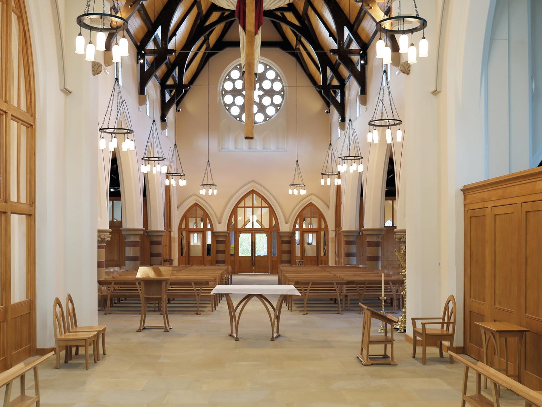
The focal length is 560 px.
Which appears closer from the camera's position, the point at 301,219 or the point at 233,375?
the point at 233,375

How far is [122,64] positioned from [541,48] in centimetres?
953

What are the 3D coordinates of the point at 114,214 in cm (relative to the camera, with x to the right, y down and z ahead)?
(-548, 38, 1924)

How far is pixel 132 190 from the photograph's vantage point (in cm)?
1469

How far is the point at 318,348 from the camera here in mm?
7242

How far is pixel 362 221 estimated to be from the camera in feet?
66.4

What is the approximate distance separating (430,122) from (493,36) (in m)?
1.29

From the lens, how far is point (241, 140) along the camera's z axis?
67.6ft

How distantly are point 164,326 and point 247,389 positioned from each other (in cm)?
351

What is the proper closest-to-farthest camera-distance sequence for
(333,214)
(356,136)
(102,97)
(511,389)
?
(511,389) → (102,97) → (356,136) → (333,214)

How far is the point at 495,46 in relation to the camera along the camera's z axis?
711 centimetres

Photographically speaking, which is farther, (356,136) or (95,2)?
(356,136)

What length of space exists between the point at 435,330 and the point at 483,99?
9.57 feet

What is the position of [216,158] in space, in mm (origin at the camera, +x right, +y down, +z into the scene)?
(-2009, -1653, 20464)

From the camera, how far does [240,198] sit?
20.5 metres

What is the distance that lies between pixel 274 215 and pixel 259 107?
13.2 ft

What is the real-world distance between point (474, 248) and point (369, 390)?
2339 millimetres

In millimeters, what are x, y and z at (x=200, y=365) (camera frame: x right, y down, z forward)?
(-801, 1827, 6257)

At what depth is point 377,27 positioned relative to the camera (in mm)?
5612

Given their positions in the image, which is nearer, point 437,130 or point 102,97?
point 437,130

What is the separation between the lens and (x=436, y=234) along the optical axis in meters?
7.30

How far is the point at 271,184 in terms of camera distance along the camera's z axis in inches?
810

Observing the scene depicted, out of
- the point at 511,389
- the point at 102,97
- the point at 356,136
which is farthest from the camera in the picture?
the point at 356,136
